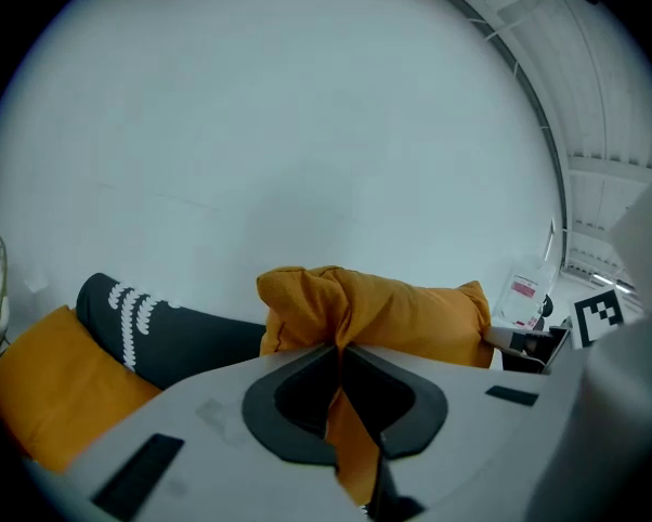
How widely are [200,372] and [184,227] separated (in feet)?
1.279

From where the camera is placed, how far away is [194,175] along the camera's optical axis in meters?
0.305

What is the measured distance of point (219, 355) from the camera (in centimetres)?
36.5

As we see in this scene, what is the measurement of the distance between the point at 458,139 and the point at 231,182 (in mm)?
737

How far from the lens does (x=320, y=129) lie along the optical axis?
333 mm

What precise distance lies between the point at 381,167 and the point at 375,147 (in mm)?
55

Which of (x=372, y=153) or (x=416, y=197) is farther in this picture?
(x=416, y=197)

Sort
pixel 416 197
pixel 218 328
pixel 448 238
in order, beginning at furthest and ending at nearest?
pixel 448 238
pixel 416 197
pixel 218 328

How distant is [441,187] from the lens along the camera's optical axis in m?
0.444

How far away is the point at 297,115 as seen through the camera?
0.313 m

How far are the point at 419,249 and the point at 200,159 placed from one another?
0.663 metres

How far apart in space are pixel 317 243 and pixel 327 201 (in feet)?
0.349

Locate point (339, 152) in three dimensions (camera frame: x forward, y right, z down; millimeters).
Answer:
(360, 31, -268)

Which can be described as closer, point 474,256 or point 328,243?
point 328,243

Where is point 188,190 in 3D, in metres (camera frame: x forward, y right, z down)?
(0.311, -0.326, -0.168)

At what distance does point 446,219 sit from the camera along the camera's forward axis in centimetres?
48.4

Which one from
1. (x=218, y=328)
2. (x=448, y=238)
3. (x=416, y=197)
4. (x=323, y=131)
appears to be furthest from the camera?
(x=448, y=238)

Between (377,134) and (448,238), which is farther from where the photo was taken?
(448,238)

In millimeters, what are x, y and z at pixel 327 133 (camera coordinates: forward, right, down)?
(340, 1, -309)

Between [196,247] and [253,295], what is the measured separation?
0.191 m

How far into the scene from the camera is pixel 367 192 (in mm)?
406

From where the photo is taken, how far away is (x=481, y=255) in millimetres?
594

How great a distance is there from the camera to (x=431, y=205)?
455 mm
